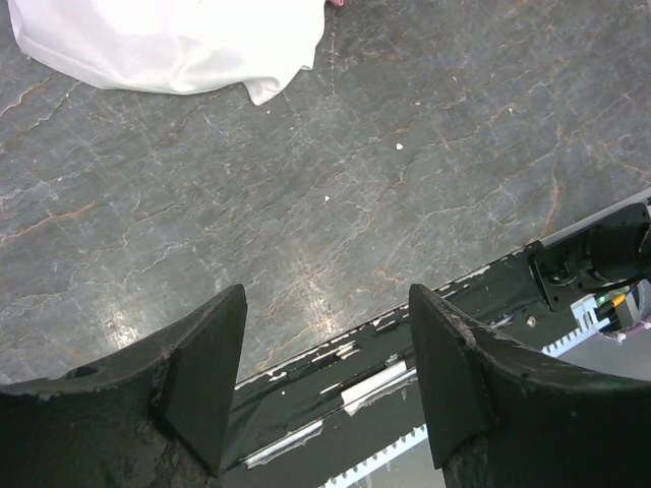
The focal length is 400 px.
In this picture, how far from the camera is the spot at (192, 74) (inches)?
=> Roughly 13.2 inches.
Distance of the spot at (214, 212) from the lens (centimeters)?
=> Roughly 34.6 centimeters.
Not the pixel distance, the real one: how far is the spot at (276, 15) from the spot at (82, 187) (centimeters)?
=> Roughly 21.8 centimeters.
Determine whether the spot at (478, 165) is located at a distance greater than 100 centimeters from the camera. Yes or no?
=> No.
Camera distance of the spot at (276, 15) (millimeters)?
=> Roughly 343 millimeters.
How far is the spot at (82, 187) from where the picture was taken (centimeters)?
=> Roughly 31.7 centimeters.
